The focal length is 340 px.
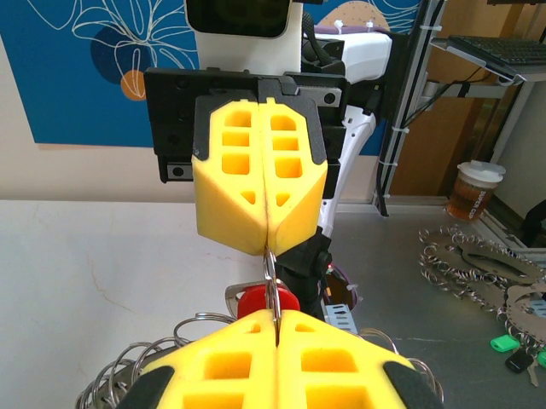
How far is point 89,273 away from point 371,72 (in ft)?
1.828

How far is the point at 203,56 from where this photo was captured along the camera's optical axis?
0.162 meters

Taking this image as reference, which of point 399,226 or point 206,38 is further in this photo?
point 399,226

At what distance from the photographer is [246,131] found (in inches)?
5.15

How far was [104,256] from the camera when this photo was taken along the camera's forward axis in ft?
2.041

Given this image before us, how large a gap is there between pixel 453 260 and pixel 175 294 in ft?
1.749

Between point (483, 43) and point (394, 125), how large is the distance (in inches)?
8.31

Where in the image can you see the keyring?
(271, 277)

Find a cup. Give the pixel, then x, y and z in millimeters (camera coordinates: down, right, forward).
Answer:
[478, 189], at (-33, 472, 768)

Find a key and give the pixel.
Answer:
(252, 303)

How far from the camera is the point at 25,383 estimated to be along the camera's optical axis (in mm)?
421

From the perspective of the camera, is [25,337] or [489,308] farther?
[489,308]

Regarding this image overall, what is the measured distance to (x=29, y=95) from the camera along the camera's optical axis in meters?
0.666

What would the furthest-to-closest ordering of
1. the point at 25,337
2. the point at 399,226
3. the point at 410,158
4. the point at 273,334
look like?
the point at 410,158
the point at 399,226
the point at 25,337
the point at 273,334

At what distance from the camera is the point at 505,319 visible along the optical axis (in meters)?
0.558

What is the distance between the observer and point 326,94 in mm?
176

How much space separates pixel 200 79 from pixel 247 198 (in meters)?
0.071

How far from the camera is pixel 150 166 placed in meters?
0.765

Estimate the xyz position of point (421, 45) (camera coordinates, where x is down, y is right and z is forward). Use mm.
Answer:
(-307, 287, 643)

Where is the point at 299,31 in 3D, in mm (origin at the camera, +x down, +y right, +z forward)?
(-81, 12, 158)
